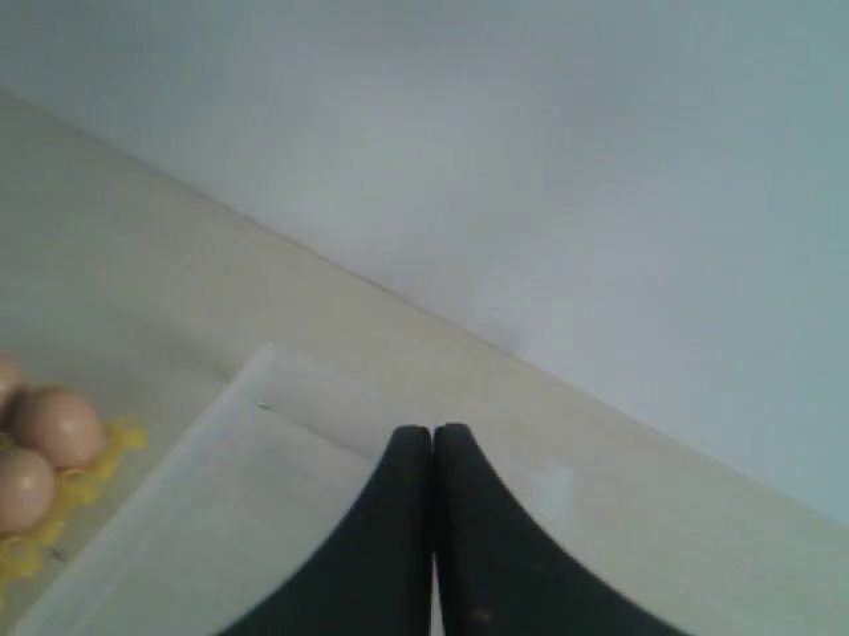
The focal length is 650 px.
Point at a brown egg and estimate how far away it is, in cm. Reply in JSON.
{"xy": [57, 424], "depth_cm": 37.0}
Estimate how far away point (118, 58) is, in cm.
61.4
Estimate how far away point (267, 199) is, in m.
0.648
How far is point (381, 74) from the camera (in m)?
0.526
